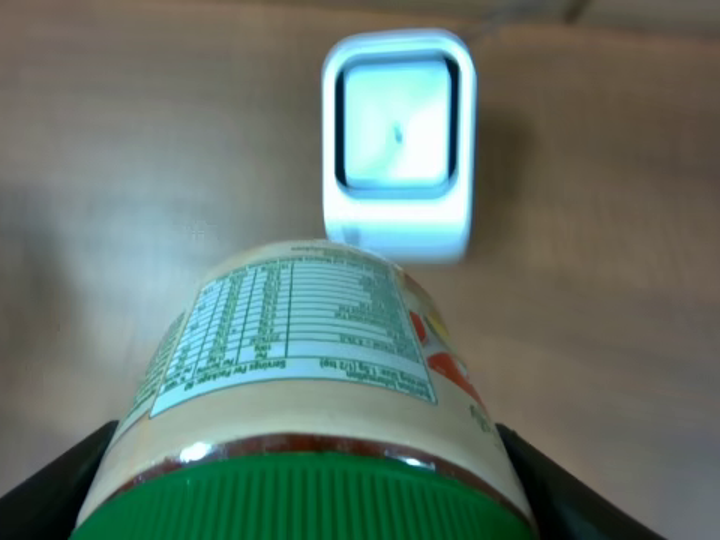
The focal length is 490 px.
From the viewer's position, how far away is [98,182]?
0.392m

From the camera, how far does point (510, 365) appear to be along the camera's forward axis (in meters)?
0.334

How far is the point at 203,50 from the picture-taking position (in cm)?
40.4

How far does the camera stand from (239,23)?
40.5cm

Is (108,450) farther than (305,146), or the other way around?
(305,146)

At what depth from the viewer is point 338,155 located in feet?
0.970

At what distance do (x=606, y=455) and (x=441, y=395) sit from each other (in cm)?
30.0

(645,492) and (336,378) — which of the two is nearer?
(336,378)

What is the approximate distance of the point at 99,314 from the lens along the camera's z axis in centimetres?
37.1

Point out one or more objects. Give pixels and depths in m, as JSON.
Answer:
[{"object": "jar", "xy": [300, 377], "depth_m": 0.065}, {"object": "white barcode scanner", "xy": [399, 138], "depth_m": 0.290}]

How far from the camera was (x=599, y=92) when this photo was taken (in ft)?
1.184

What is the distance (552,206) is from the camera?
0.350 meters

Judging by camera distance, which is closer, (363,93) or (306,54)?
(363,93)

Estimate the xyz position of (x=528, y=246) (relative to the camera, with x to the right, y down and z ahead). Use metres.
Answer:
(0.114, -0.016, 0.347)

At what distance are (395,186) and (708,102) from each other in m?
0.230

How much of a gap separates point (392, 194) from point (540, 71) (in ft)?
0.547

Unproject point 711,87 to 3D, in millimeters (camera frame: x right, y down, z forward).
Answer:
(237, -124, 354)

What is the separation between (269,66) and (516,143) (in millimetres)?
204
